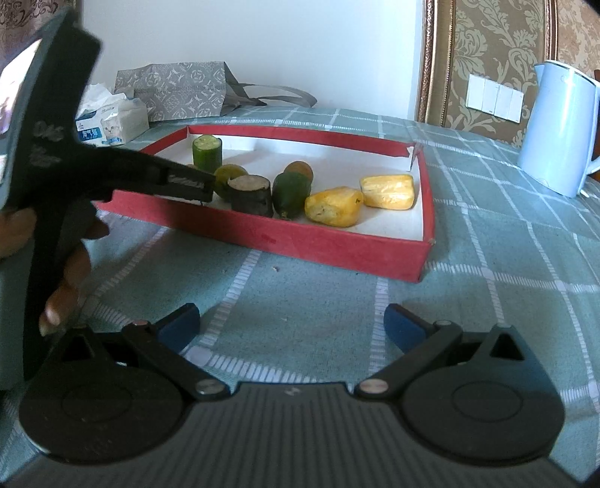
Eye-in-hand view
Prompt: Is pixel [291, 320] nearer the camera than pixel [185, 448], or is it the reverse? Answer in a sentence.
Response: Pixel [185, 448] is the nearer one.

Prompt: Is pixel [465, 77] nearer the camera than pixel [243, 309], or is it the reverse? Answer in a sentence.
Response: Pixel [243, 309] is the nearer one.

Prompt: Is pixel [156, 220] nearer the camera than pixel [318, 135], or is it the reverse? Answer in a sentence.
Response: Pixel [156, 220] is the nearer one.

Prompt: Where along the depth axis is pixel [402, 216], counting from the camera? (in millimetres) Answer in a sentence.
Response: The depth is 232 mm.

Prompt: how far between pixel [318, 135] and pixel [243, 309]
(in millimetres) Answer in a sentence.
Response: They're about 242 mm apart.

